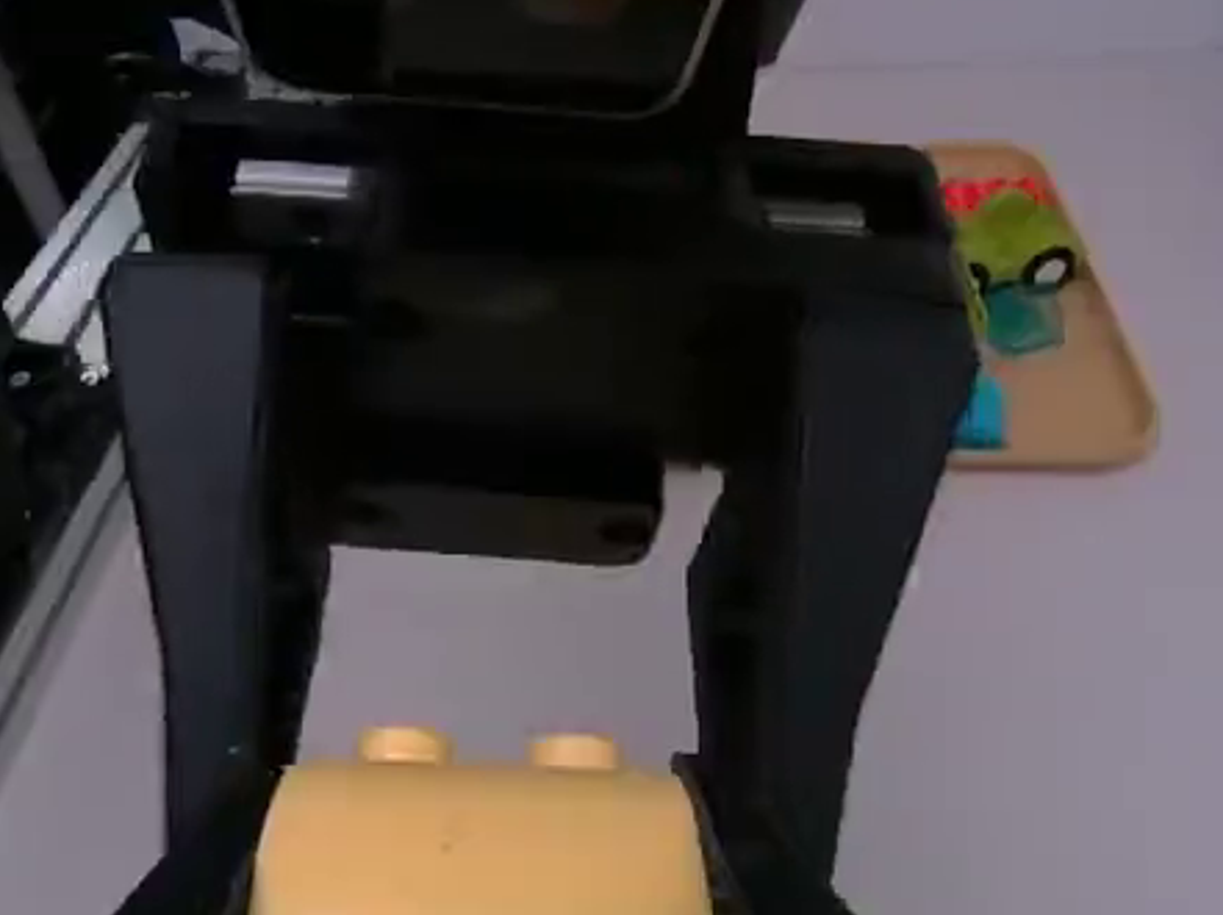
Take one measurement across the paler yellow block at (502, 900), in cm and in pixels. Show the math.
Physical span ≈ 3.1 cm
Edges: (252, 890), (709, 910)
Span in pixels = √((709 - 252)² + (910 - 890)²) = 457 px
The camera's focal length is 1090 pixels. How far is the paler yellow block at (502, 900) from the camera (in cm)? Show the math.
Depth = focal length · physical span / span in pixels = 1090 · 3.1 / 457 = 7.4 cm
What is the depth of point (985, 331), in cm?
56.4
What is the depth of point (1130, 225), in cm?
62.1
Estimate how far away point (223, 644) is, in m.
0.111
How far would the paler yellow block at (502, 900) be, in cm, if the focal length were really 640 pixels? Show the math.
Depth = focal length · physical span / span in pixels = 640 · 3.1 / 457 = 4.3 cm
